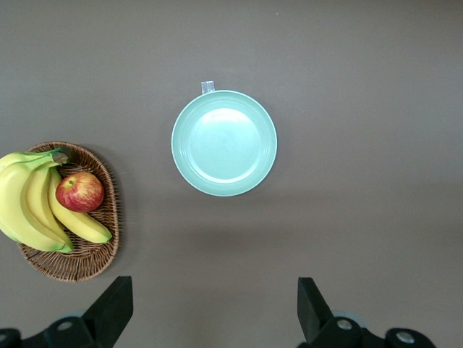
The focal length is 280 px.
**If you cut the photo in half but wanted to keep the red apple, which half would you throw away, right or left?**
right

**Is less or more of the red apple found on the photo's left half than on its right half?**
more

